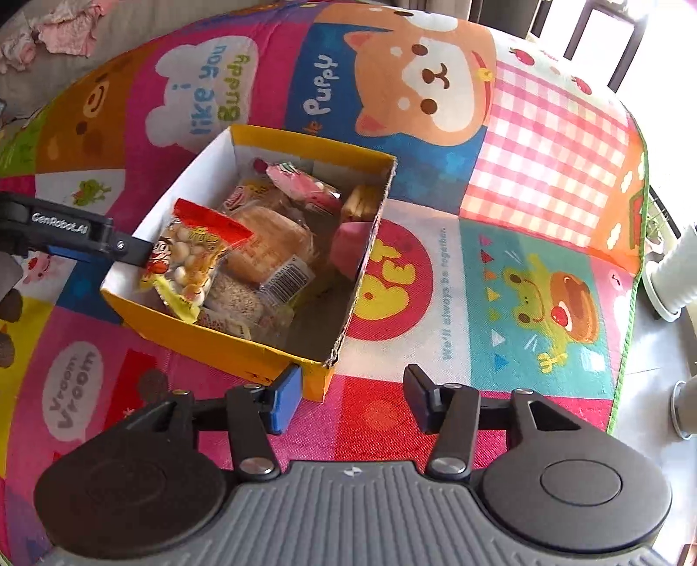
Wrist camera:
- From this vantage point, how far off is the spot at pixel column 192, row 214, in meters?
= 0.205
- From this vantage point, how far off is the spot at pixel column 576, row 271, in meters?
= 0.329
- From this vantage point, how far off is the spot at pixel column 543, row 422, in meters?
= 0.073
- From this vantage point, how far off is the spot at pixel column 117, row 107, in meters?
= 0.257
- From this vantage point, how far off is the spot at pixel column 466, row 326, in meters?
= 0.268
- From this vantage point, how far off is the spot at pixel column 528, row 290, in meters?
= 0.301
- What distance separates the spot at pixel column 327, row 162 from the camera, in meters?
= 0.269
